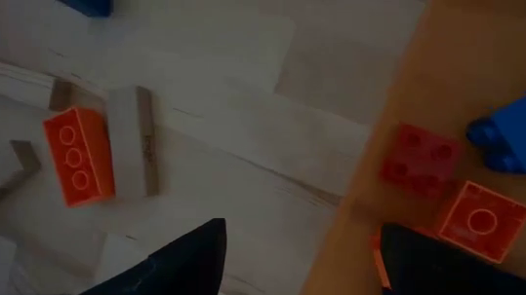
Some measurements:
Question: From the fingertips, how far forward (along the gripper axis) is the tan block seen at (x=142, y=139) in cm?
Answer: 11.3 centimeters.

Question: Give me the side offset to the tan block seen at (x=142, y=139), measured from the fingertips. Give it in cm.
Answer: Left: 10.2 centimeters.

Question: For the gripper to line up with the tan block seen at (x=142, y=139), what vertical move in the gripper's frame is needed in cm?
Answer: Up: 0.4 centimeters.

